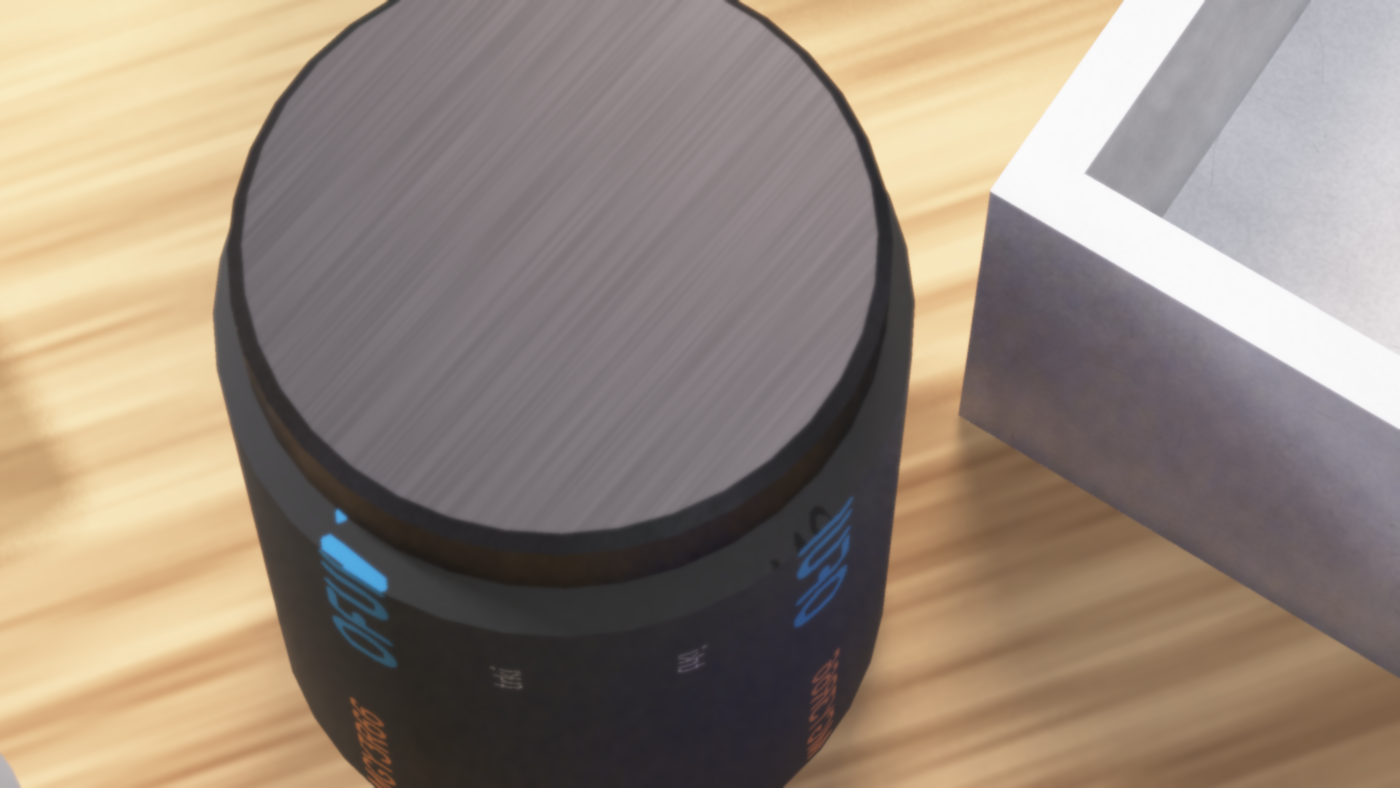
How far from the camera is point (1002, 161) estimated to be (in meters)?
0.658

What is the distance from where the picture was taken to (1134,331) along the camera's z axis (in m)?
0.581

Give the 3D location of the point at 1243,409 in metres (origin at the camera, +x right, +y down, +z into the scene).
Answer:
(0.074, 0.002, 0.581)

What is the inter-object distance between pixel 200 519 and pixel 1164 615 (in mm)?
143

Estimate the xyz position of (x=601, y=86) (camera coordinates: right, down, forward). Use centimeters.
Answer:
(-1.2, -3.8, 53.2)

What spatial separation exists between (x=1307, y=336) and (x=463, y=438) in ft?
0.394

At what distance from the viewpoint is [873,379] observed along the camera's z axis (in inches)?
20.85

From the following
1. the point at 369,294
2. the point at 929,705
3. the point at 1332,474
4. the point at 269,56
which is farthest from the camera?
the point at 269,56

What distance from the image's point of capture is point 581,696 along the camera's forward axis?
1.785 feet

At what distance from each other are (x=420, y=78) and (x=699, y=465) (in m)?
0.063

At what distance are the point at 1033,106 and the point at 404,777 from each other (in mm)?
150

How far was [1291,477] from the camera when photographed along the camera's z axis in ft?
1.936

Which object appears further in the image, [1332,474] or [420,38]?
[1332,474]

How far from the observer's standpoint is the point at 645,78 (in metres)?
0.533

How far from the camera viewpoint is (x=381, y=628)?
1.771 ft

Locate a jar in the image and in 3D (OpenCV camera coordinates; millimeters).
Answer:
(569, 392), at (-16, 0, 515)

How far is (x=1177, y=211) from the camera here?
65.1 centimetres

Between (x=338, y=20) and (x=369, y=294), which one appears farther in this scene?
(x=338, y=20)
